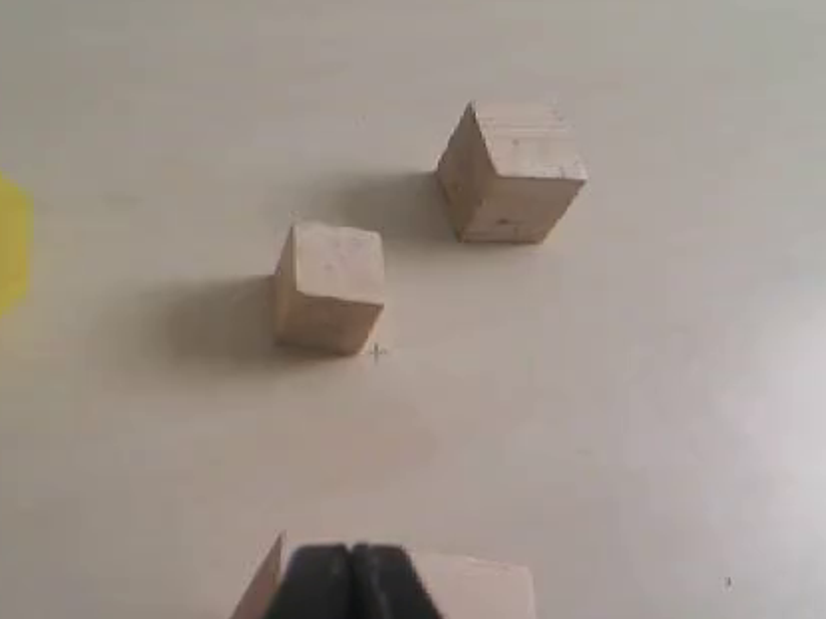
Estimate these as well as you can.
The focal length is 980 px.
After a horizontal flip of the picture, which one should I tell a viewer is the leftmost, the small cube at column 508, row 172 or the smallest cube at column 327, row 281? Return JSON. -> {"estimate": "the small cube"}
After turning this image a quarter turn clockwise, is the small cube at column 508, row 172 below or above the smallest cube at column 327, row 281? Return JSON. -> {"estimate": "below"}
